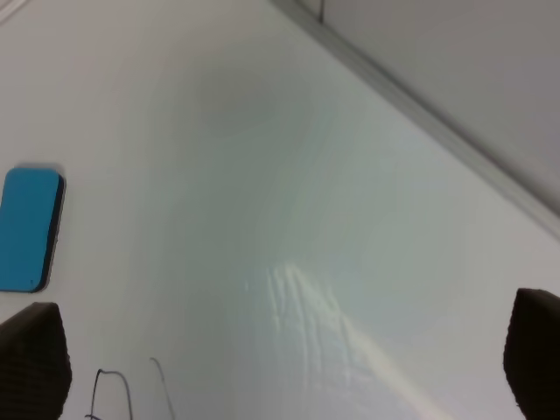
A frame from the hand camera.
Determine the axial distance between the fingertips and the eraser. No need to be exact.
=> 339 mm.
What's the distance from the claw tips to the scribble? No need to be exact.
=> 356 mm.
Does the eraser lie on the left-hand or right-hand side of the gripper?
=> Left.
